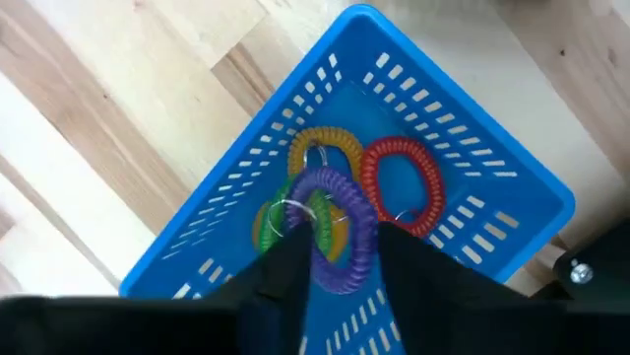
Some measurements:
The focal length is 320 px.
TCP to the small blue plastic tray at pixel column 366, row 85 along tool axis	71 millimeters
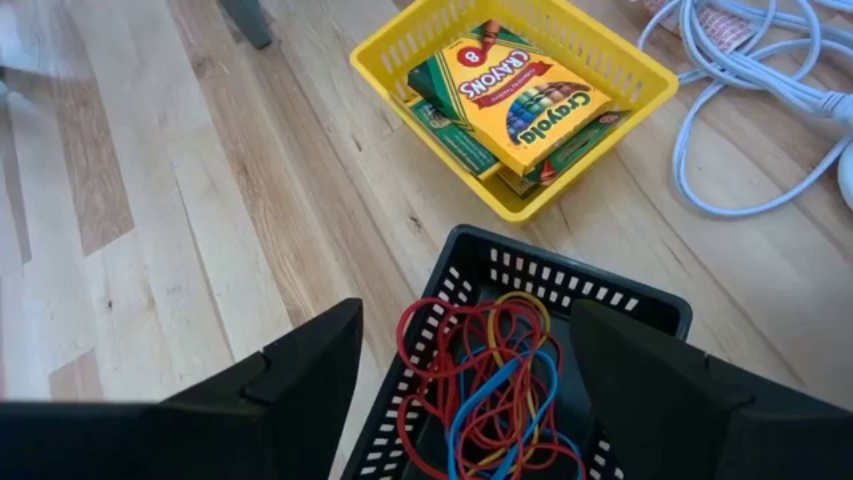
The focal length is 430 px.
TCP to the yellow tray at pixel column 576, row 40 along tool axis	183 millimeters
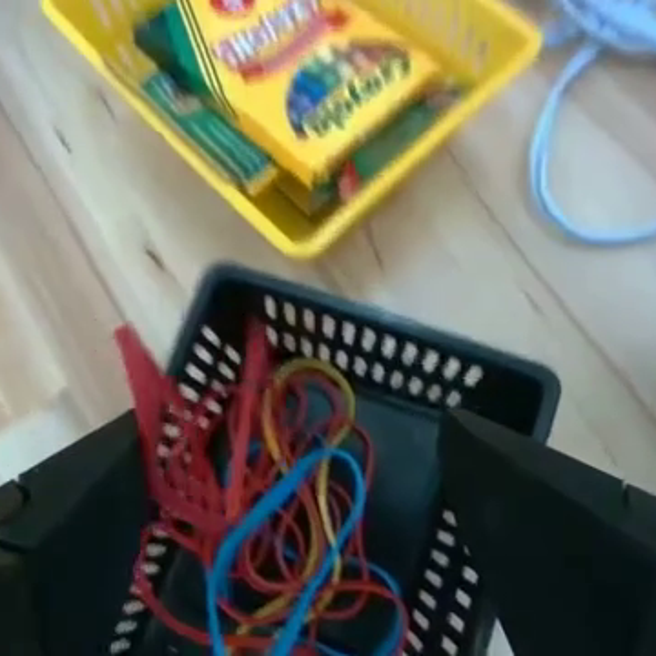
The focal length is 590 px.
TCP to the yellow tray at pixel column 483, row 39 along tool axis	138 millimeters
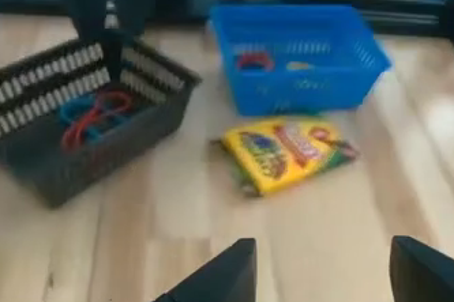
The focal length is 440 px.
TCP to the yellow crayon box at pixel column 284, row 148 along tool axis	269 millimeters
